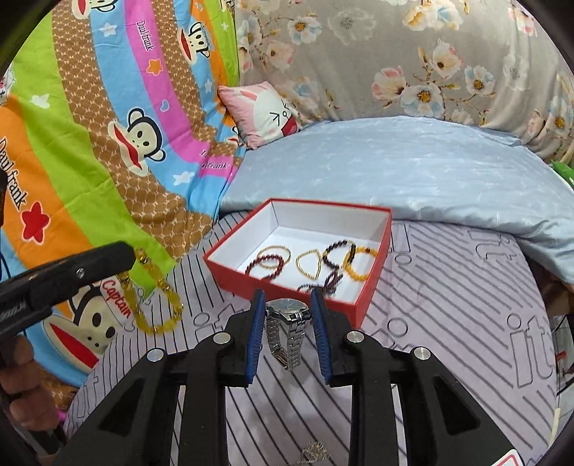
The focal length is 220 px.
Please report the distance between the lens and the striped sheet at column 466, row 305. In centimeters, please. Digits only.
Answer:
20.8
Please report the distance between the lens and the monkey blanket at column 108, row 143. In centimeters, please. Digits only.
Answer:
34.1
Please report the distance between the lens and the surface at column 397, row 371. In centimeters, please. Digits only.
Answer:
6.2
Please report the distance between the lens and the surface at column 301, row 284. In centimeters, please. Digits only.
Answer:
31.3
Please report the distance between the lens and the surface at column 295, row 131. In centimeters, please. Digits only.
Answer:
106.6
